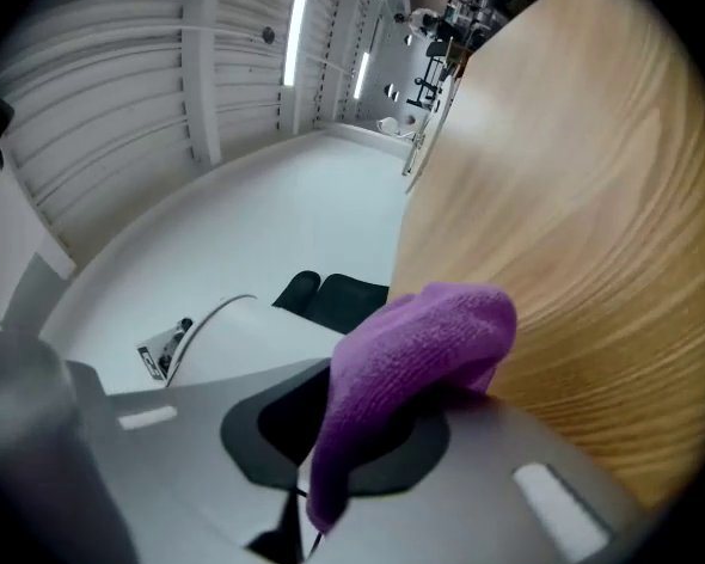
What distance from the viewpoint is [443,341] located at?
6.9 centimetres

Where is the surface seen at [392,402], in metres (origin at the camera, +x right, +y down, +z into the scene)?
(0.017, 0.050, 0.068)

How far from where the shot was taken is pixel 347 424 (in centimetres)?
7.0

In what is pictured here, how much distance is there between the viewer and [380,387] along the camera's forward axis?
0.070m

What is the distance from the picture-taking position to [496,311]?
0.241ft

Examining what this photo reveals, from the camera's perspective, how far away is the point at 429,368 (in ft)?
0.223

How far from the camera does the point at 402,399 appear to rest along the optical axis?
6.8 cm

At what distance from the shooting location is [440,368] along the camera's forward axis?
68 mm

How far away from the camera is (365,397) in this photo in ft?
0.232

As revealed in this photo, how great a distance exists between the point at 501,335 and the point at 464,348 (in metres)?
0.025

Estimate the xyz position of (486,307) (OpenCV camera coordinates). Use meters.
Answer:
(0.062, 0.013, 0.073)

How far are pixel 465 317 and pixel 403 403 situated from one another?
4.6cm

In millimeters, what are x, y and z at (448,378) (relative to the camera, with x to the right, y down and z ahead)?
(43, 43, 72)

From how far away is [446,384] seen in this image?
0.072 m

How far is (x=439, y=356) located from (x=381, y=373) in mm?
24
